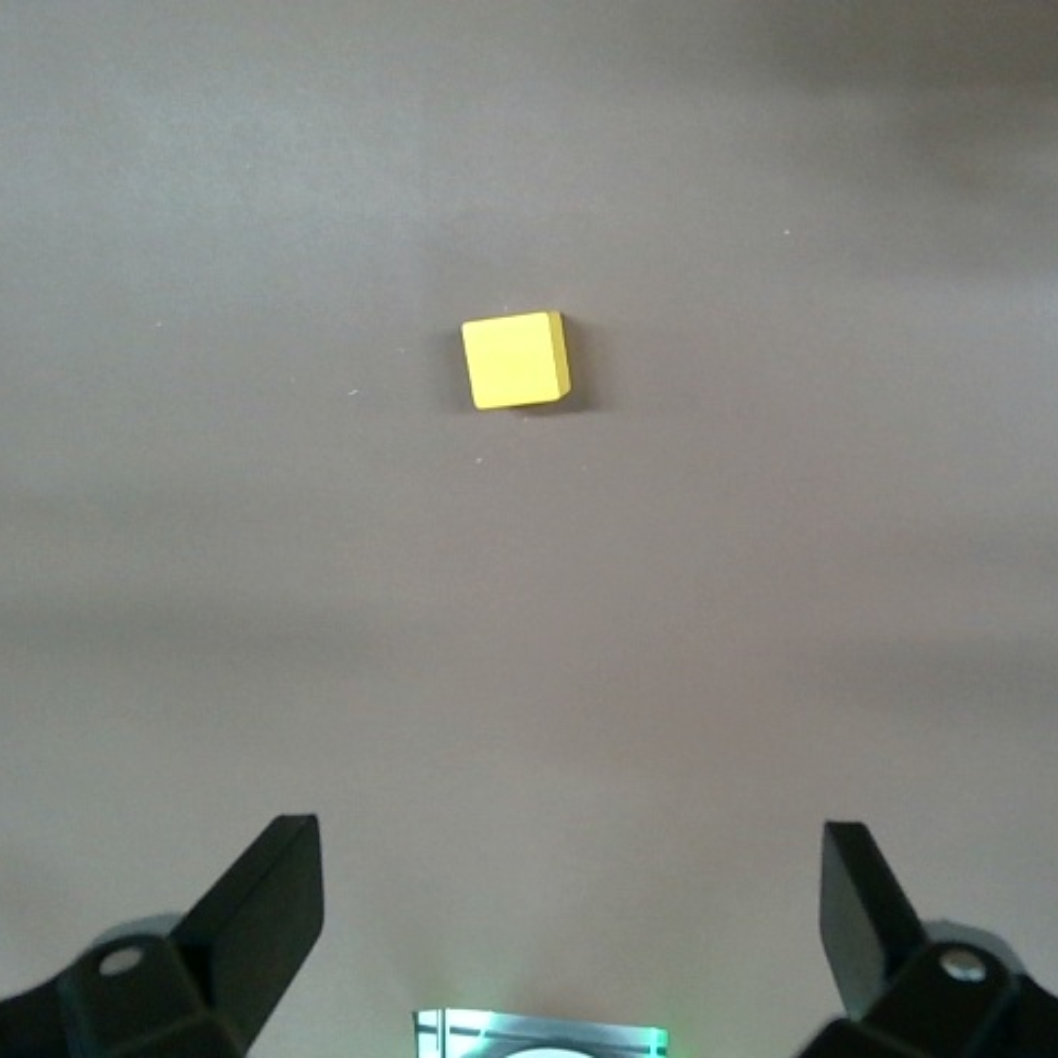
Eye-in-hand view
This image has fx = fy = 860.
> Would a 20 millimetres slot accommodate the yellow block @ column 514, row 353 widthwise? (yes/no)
No
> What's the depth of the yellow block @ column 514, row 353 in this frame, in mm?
Roughly 480 millimetres
